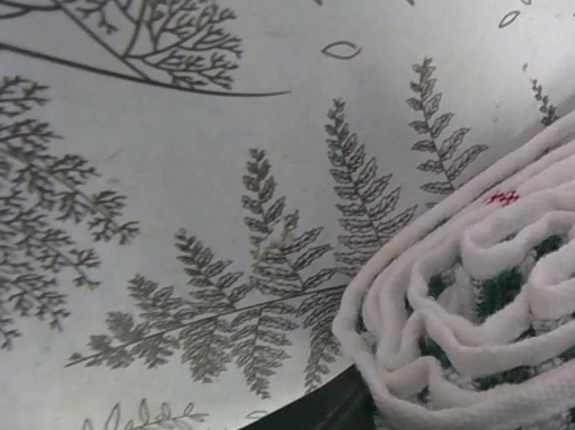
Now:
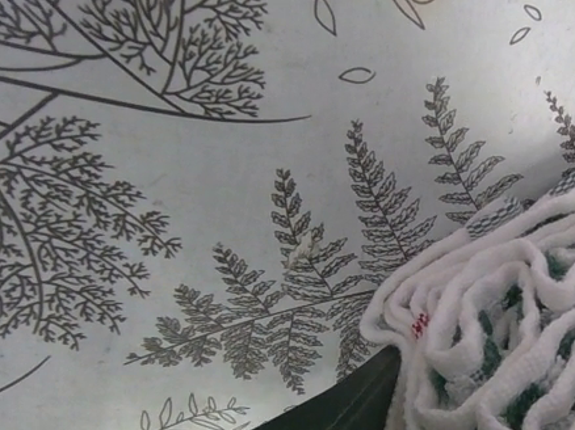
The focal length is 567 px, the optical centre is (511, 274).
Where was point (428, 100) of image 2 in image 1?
[414, 81]
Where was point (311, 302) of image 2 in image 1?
[281, 296]
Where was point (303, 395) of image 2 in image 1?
[269, 399]
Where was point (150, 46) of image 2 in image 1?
[112, 1]
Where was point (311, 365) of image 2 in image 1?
[279, 366]
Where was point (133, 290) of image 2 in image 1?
[80, 280]
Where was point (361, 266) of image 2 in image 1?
[336, 258]
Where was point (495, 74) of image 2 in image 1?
[483, 57]
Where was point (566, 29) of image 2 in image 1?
[554, 16]
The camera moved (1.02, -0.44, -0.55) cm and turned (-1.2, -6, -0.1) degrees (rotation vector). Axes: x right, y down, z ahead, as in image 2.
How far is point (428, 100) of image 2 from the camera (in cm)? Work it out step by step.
In image 1: (414, 81)
Lens distortion: small
Corrected for the turn = (414, 81) rotated by (1.2, 6, 0.1) degrees = (474, 70)
Disparity in x = 474 − 428 = 46 px
Pixels from centre = 474 − 511 = -37 px
Depth = (focal length × move right − pixels from centre × move ahead) / disparity = (567 × 1.02 − (-37) × (-0.55)) / 46 = (578.34 − 20.35) / 46 = 557.99 / 46 = 12.1 cm
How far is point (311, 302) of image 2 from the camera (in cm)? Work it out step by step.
In image 1: (281, 296)
Lens distortion: small
Corrected for the turn = (281, 296) rotated by (1.2, 6, 0.1) degrees = (348, 283)
Disparity in x = 348 − 311 = 37 px
Pixels from centre = 348 − 511 = -163 px
Depth = (focal length × move right − pixels from centre × move ahead) / disparity = (567 × 1.02 − (-163) × (-0.55)) / 37 = (578.34 − 89.65) / 37 = 488.69 / 37 = 13.2 cm
